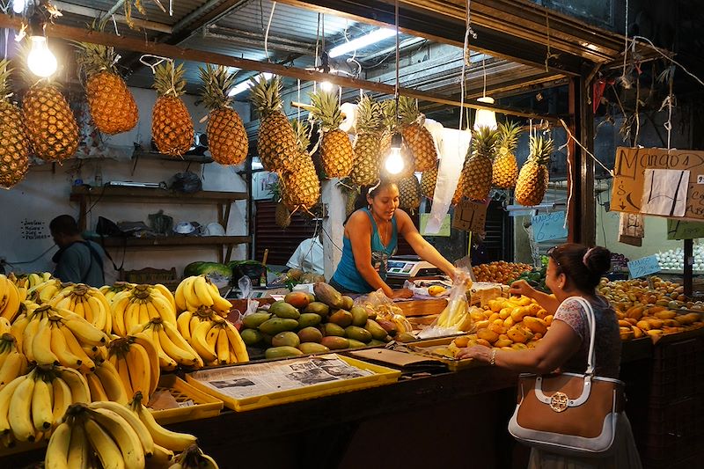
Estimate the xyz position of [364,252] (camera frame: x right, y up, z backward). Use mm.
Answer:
(120, -174, -5441)

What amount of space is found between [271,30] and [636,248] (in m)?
7.69

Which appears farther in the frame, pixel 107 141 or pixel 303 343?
pixel 107 141

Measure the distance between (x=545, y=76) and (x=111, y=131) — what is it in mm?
4130

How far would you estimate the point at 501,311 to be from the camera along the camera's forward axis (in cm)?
411

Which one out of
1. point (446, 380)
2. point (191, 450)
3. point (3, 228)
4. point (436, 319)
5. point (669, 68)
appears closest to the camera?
point (191, 450)

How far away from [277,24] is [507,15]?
2.74 metres

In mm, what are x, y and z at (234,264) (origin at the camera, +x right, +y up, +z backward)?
(-1736, -442, -8539)

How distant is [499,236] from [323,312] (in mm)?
7953

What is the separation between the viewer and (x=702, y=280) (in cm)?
826

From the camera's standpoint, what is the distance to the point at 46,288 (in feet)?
10.5

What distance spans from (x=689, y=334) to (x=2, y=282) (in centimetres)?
492

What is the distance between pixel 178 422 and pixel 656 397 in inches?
147

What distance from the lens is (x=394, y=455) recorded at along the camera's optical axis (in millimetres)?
3309

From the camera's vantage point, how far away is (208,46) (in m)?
6.87

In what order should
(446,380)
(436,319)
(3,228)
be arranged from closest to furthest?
(446,380) < (436,319) < (3,228)

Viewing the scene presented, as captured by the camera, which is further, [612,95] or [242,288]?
[612,95]

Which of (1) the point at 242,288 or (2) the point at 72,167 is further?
(2) the point at 72,167

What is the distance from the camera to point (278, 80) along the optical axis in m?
4.26

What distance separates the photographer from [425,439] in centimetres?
347

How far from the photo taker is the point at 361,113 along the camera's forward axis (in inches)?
196

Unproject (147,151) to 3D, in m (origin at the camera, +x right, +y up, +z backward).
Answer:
(-3.01, 1.22, -8.50)

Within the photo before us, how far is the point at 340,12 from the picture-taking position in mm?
3850
